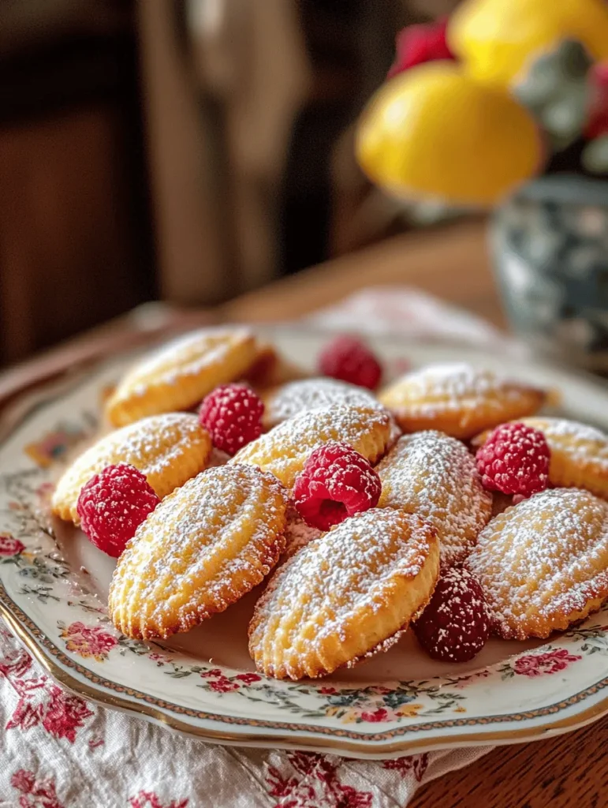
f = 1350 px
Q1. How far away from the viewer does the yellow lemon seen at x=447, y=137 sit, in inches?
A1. Roughly 19.7 inches

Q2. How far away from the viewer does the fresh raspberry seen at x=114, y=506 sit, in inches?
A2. Roughly 16.1 inches

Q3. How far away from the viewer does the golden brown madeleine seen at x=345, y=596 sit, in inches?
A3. Roughly 14.6 inches

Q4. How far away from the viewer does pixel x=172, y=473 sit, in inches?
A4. Roughly 17.0 inches

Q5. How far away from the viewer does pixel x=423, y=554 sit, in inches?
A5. Roughly 14.8 inches

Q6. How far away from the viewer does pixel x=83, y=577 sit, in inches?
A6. Roughly 16.6 inches

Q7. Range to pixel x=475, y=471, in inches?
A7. Roughly 17.1 inches

